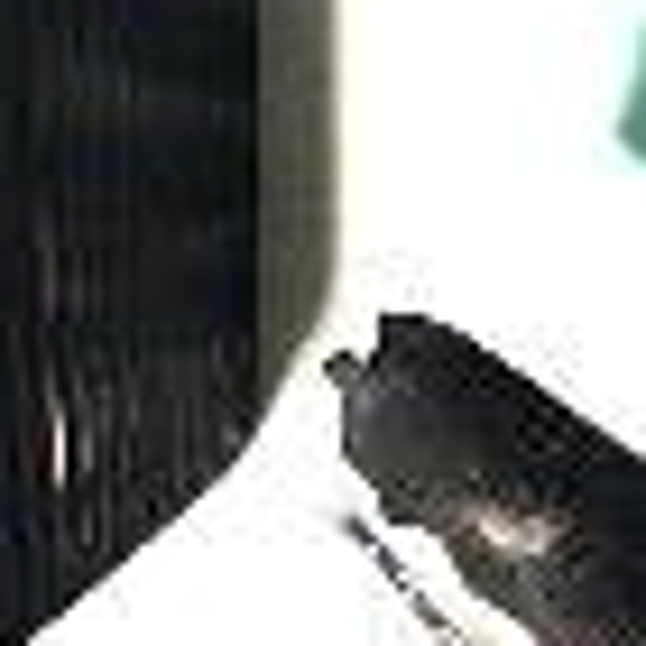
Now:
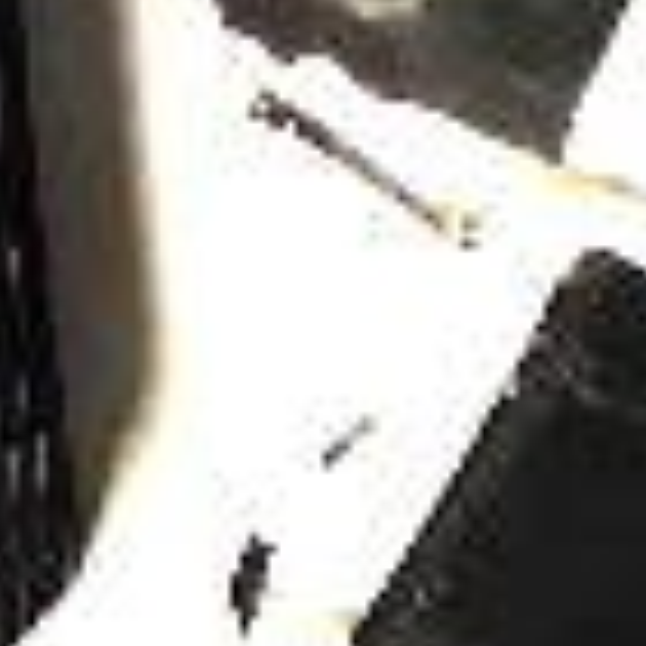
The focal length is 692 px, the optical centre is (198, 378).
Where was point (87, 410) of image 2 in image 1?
[273, 333]
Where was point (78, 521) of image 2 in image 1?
[250, 411]
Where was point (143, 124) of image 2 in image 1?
[339, 146]
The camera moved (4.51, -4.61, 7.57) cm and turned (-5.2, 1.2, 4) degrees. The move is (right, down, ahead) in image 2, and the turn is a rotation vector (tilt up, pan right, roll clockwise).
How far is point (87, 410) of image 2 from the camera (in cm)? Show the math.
Match in image 1: (273, 333)
Lens distortion: small
Corrected for the turn = (273, 333) rotated by (5.2, -1.2, -4) degrees = (254, 265)
Parallax in x = 254 - 87 = 167 px
Pixels from centre = 254 - 198 = 56 px
Depth = (focal length · move right - pixels from centre · move ahead) / parallax = (692 · 4.51 - 56 · 7.57) / 167 = (3120.92 - 423.92) / 167 = 2697 / 167 = 16.1 cm
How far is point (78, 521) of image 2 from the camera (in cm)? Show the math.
Match in image 1: (250, 411)
Lens distortion: small
Corrected for the turn = (250, 411) rotated by (5.2, -1.2, -4) degrees = (235, 345)
Parallax in y = 345 - 521 = -176 px
Pixels from centre = 345 - 378 = -33 px
Depth = (focal length · move down - pixels from centre · move ahead) / parallax = (692 · (-4.61) - (-33) · 7.57) / (-176) = (-3190.12 - (-249.81)) / (-176) = -2940.31 / (-176) = 16.7 cm
